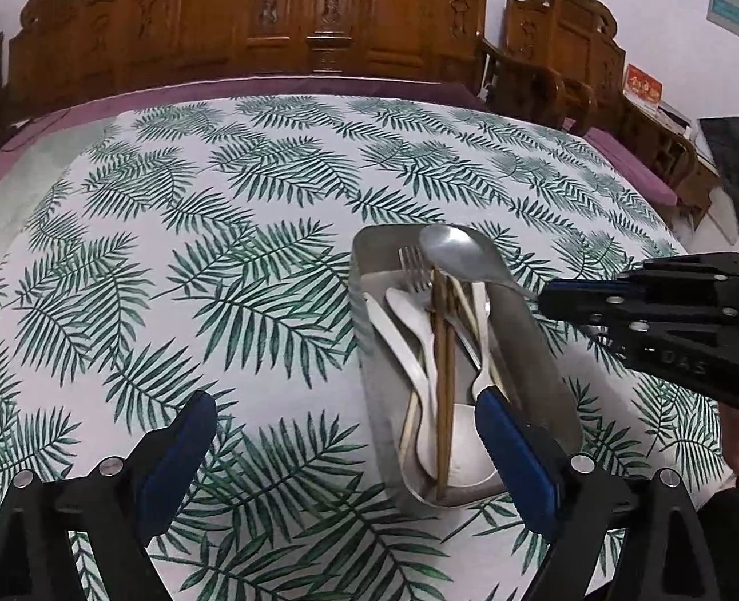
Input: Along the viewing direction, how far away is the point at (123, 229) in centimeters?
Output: roughly 31.2 cm
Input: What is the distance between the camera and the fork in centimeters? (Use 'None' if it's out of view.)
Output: roughly 30.5 cm
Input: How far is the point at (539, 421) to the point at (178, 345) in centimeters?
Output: roughly 27.7 cm
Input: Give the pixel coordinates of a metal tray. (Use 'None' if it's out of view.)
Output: (536, 359)
